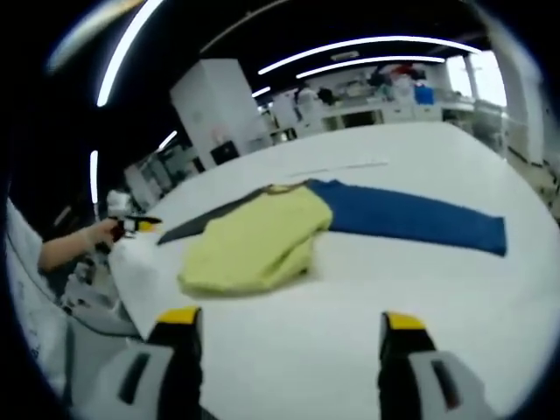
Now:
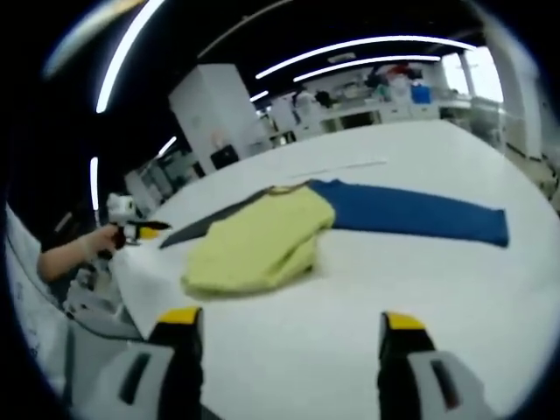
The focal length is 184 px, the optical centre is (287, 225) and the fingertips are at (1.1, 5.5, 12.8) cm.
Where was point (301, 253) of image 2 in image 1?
[296, 255]
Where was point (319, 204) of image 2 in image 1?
[317, 205]
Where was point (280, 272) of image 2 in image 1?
[275, 274]
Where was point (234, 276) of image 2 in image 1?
[231, 277]
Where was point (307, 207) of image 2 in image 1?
[305, 208]
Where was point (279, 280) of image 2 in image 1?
[275, 282]
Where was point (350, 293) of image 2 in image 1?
[345, 297]
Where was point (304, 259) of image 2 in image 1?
[298, 261]
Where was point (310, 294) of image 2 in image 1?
[306, 296]
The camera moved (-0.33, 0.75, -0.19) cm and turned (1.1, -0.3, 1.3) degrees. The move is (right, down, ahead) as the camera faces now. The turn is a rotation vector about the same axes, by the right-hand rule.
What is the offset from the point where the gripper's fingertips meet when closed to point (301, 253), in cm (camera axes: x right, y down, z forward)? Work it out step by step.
Same point in image 1: (296, 255)
Lens distortion: small
Without the rotation = (296, 255) rotated by (-1.1, 0.3, -1.3) degrees = (298, 258)
Disparity in y = 258 - 253 = 5 px, too small to triangulate
Depth ~ 26.1 cm
Right of the camera ~ 1.9 cm
Down from the camera ~ 4.1 cm
From the fingertips = (right, down, depth) - fingertips = (1.9, 4.1, 26.1) - (1.1, 5.5, 12.8) = (0.8, -1.4, 13.3) cm
Between the fingers? no
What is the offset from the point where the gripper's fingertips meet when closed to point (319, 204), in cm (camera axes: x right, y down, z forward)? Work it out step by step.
Same point in image 1: (317, 205)
Lens distortion: small
Without the rotation = (317, 205) rotated by (-1.1, 0.3, -1.3) degrees = (318, 208)
Disparity in y = 208 - 204 = 4 px, too small to triangulate
Depth ~ 35.5 cm
Right of the camera = (x - centre x) * depth / focal length = (319 - 287) * 35.5 / 184 = 6.2 cm
Down from the camera = (y - centre y) * depth / focal length = (204 - 225) * 35.5 / 184 = -4.1 cm
From the fingertips = (right, down, depth) - fingertips = (6.2, -4.1, 35.5) - (1.1, 5.5, 12.8) = (5.1, -9.6, 22.7) cm
Between the fingers? no
